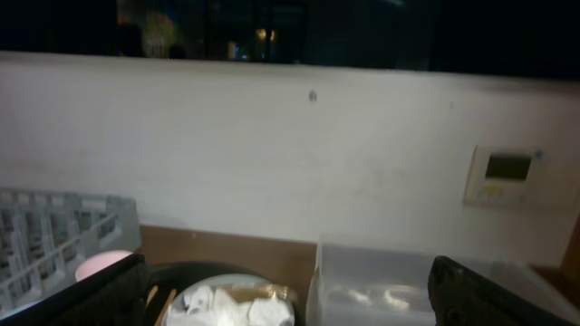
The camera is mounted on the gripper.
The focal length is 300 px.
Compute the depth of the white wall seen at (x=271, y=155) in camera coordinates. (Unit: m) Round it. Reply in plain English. The depth of the white wall seen at (x=271, y=155) is 0.65 m.
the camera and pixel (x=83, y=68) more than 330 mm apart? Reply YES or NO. YES
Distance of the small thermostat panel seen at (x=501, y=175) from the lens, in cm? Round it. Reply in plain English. In this image, the depth of the small thermostat panel seen at (x=501, y=175) is roughly 60 cm.
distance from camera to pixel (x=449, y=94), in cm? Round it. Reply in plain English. The z-distance from the camera to pixel (x=449, y=94) is 58 cm.
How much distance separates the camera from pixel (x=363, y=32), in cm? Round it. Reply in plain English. From the viewpoint of this photo, pixel (x=363, y=32) is 57 cm away.
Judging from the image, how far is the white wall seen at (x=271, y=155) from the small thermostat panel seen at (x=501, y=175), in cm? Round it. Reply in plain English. The small thermostat panel seen at (x=501, y=175) lies at a distance from the white wall seen at (x=271, y=155) of about 48 cm.
